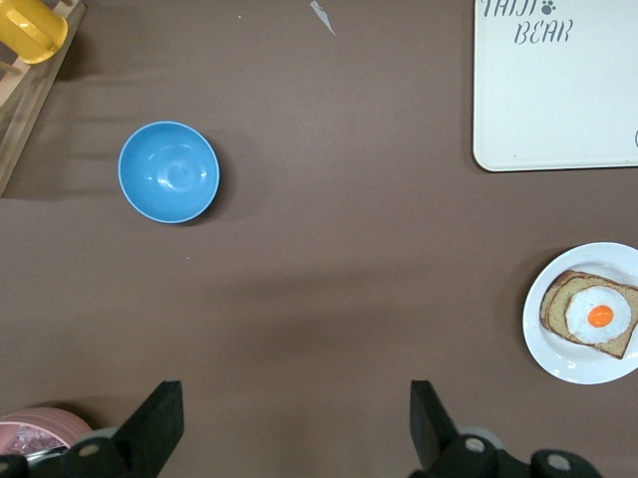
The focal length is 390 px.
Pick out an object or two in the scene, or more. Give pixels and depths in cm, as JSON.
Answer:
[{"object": "beige rectangular tray", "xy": [553, 110], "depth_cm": 56.0}, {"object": "fried egg", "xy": [594, 315], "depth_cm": 55.2}, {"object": "round white plate", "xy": [558, 354], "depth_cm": 59.4}, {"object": "wooden rack", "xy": [25, 99], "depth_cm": 52.9}, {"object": "round blue bowl", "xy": [168, 172], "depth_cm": 55.2}, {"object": "yellow cup", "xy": [31, 25], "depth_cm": 44.6}]

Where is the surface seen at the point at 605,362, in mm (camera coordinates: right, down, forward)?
(442, 187, 597)

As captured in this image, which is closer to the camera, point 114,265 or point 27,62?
point 27,62

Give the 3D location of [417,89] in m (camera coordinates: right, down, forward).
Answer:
(0.137, -0.223, 0.554)

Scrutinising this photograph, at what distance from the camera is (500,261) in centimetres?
59.1

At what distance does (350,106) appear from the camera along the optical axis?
556mm

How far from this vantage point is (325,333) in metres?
0.60

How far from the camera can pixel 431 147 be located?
566 millimetres

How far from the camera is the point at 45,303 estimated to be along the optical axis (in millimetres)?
587

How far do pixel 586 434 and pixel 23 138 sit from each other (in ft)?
3.23

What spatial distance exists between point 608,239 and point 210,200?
60.0 centimetres

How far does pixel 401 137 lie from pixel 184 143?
12.15 inches

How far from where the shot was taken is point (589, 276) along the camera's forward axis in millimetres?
573

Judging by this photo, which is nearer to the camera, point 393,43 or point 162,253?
point 393,43

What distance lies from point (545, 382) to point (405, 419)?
0.24 m

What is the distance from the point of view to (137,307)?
590 millimetres

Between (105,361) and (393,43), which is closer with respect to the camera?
(393,43)

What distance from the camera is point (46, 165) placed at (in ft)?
1.84
